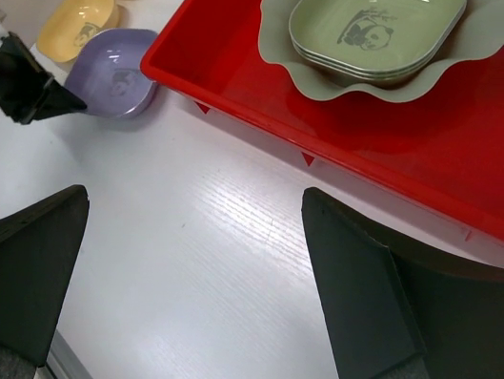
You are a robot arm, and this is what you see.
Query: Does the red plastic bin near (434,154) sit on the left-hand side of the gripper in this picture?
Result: No
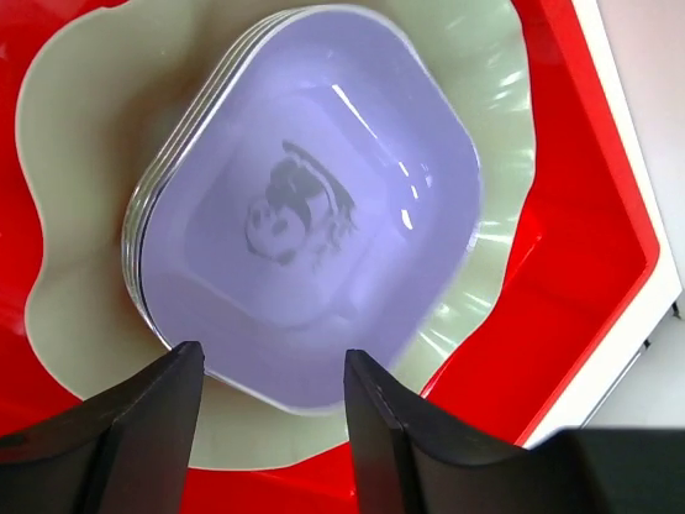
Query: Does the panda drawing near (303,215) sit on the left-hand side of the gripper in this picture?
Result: No
